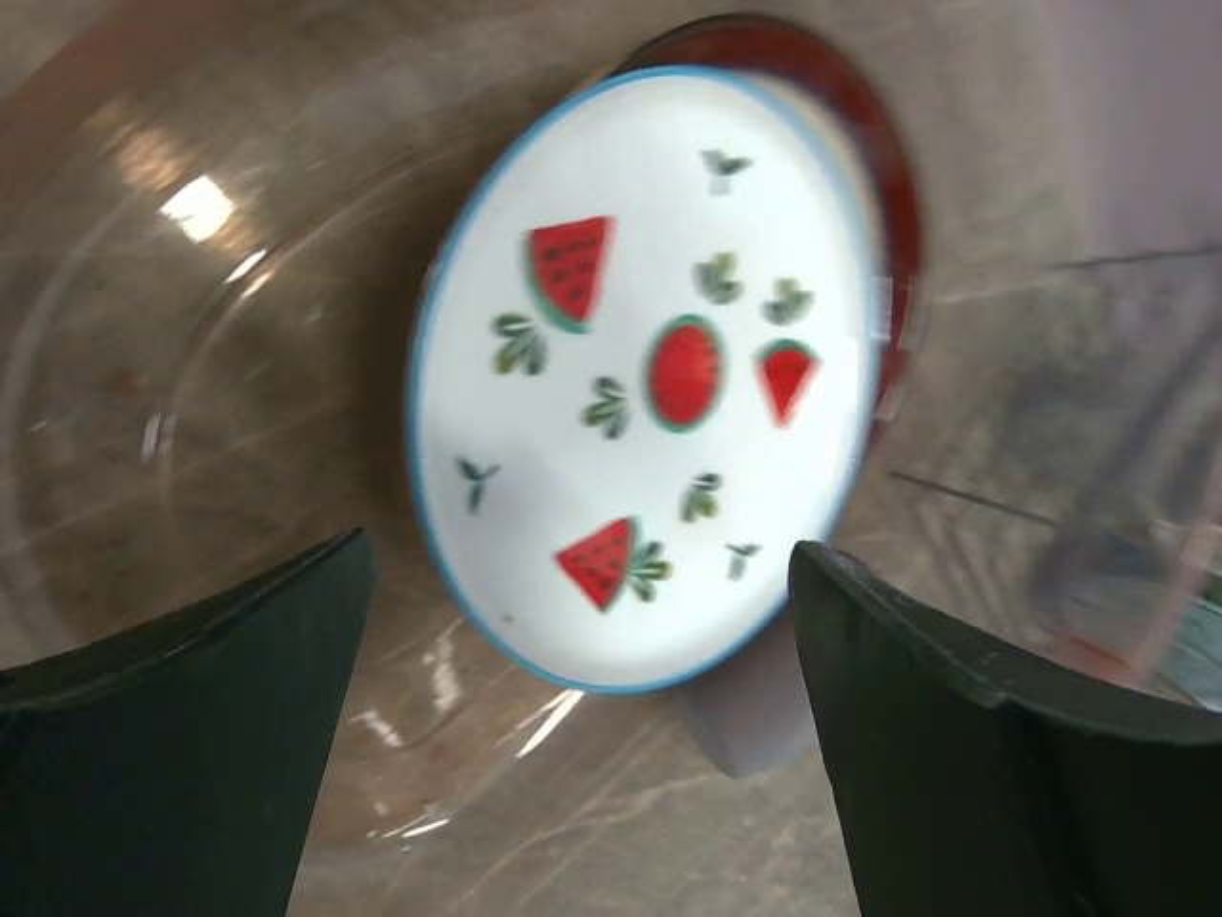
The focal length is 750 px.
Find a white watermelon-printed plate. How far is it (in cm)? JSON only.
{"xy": [642, 383], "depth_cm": 25.9}
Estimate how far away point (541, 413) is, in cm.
23.6
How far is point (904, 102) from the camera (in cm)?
36.2
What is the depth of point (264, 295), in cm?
23.2
